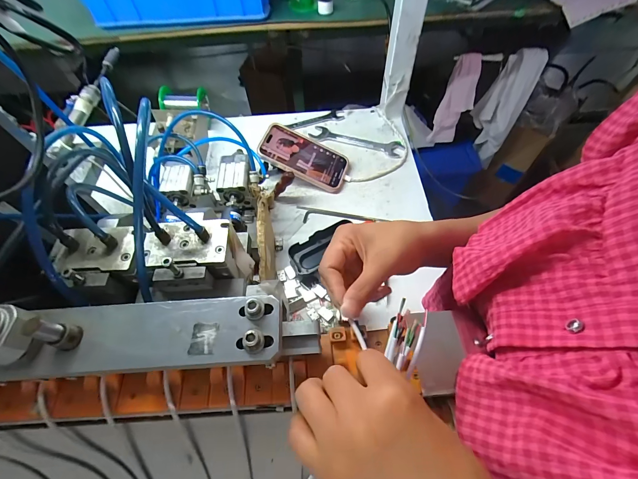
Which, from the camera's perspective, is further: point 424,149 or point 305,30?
point 424,149

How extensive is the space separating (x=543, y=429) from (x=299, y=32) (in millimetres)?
686

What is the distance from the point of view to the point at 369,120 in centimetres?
60.6

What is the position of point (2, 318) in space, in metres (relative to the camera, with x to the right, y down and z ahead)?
(-0.178, 0.044, 0.166)

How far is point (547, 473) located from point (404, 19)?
0.558 metres

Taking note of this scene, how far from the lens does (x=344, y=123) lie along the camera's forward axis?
1.979ft

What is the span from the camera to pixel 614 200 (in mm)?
190

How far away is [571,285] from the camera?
7.56 inches

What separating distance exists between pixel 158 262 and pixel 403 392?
0.200 m

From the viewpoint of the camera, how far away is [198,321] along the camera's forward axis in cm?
18.7

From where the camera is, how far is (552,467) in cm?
14.8

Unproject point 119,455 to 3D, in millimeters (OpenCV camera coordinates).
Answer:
(-153, 166, 228)

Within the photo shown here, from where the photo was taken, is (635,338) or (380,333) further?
(380,333)

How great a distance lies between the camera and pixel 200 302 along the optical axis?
0.637 feet

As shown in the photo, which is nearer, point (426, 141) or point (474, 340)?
point (474, 340)

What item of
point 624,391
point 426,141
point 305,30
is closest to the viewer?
point 624,391

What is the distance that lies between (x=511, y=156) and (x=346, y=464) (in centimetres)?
117.5

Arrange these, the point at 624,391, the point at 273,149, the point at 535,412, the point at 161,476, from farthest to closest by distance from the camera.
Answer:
the point at 273,149 > the point at 161,476 > the point at 535,412 > the point at 624,391

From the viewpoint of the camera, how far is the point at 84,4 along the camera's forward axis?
53.0 cm

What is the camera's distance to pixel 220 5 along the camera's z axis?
1.909ft

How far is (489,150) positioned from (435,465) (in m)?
1.061

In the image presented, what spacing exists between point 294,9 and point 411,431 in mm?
698

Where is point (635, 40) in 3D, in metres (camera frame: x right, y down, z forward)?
(1.354, -0.847, 1.265)
